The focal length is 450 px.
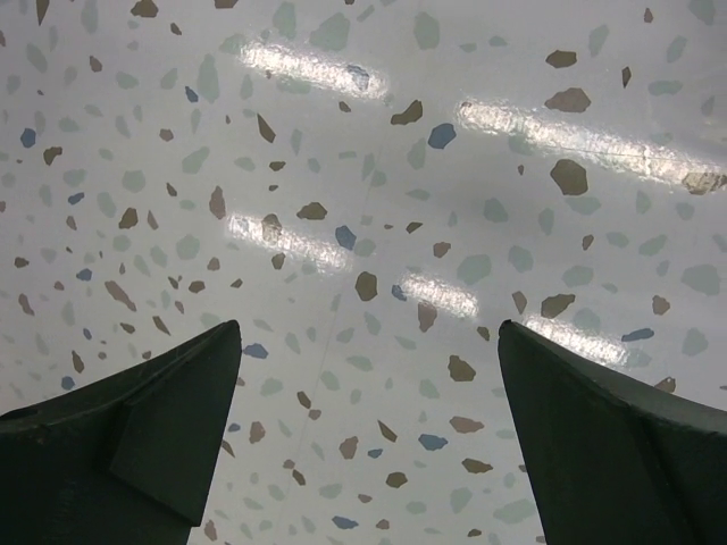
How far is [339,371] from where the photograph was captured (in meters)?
0.299

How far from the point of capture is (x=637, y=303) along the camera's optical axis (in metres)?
0.240

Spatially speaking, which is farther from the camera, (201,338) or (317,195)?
(317,195)

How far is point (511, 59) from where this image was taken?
0.741ft

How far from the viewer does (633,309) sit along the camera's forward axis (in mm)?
241

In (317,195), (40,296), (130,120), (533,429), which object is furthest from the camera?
(40,296)

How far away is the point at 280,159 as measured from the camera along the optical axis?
27.2cm

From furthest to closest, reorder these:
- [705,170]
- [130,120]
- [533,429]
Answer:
[130,120] > [705,170] > [533,429]

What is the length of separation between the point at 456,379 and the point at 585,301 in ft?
0.293

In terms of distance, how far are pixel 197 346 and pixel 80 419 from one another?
0.046 meters

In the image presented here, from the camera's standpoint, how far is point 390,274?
0.894 ft

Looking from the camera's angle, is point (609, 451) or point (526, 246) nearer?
point (609, 451)

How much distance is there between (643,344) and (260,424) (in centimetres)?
25.6

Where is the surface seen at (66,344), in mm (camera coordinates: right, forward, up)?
(-249, 359, -53)

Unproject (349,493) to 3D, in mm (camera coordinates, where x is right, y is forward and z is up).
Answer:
(-17, 323, -155)

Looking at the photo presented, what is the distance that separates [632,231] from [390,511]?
0.799 feet

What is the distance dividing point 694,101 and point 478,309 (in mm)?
147

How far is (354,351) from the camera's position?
292 mm

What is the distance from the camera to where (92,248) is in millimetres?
327

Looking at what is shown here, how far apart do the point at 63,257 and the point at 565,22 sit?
36.8 centimetres

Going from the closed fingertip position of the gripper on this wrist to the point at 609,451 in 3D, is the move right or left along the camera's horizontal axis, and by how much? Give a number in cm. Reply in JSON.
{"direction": "right", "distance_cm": 4.5}

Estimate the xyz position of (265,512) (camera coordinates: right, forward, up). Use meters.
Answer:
(-0.085, 0.350, -0.184)

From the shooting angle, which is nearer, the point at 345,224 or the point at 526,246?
the point at 526,246

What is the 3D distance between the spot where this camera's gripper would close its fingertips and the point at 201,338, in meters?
0.053

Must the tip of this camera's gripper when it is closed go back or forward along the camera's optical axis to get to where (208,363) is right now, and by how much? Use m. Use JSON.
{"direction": "back", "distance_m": 0.030}

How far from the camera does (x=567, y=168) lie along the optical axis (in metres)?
0.232

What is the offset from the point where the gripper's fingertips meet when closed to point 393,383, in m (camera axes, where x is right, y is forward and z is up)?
(0.015, 0.141, -0.049)
